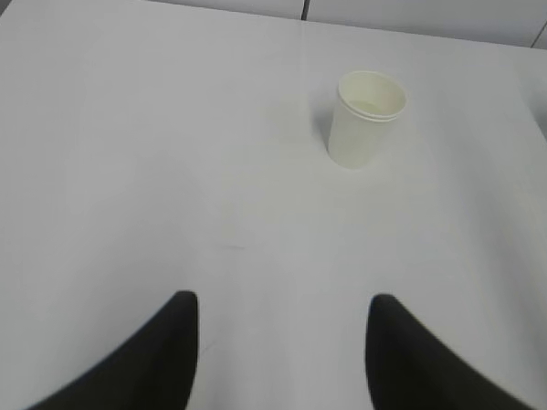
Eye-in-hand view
The surface at <461, 113> sits deeper in the scene than the surface at <383, 117>, by 151 millimetres.
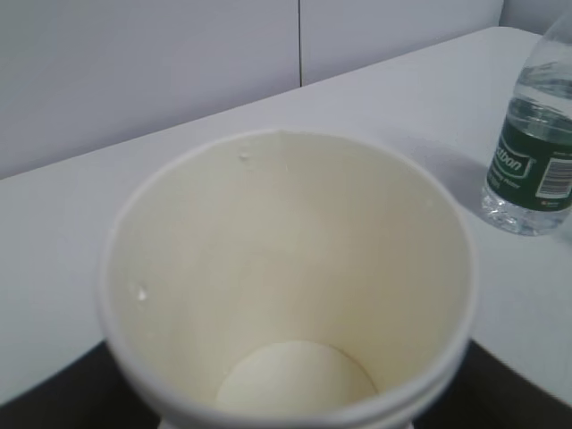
The surface at <280, 36> sits deeper in the scene than the surface at <84, 34>, by 110 millimetres.
